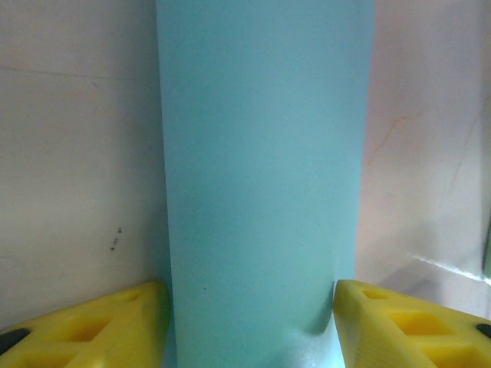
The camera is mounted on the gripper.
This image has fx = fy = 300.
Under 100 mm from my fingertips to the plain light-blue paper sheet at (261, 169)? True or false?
true
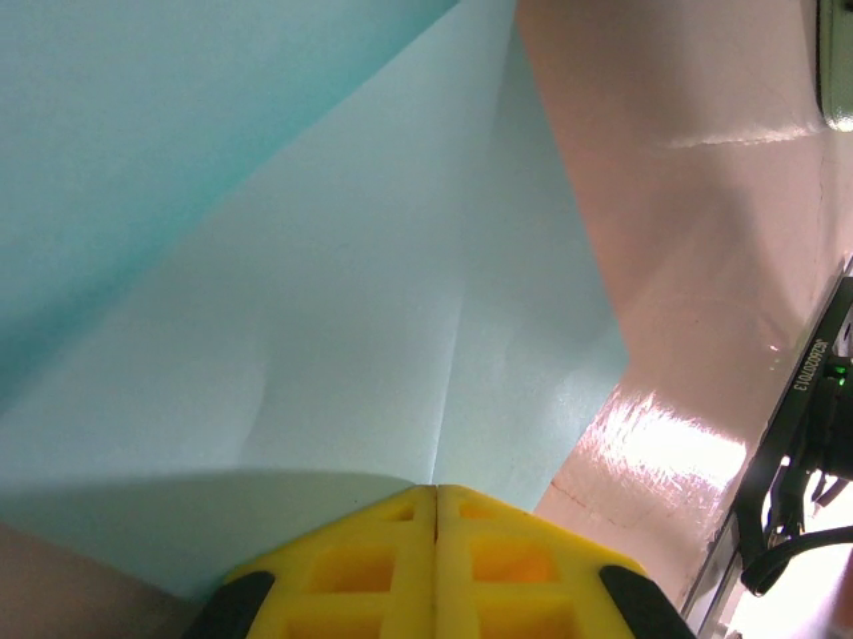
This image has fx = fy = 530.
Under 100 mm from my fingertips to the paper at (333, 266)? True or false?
true
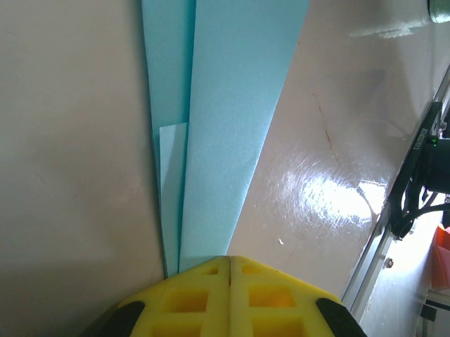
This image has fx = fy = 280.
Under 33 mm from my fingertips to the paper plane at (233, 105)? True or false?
false
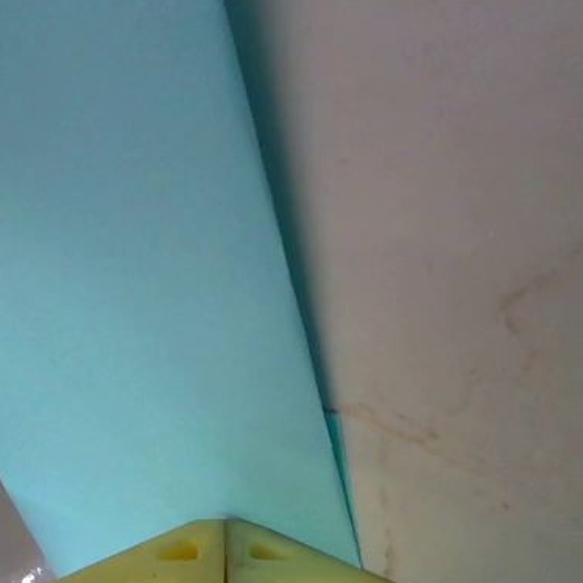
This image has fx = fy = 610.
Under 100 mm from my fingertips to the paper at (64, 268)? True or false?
true
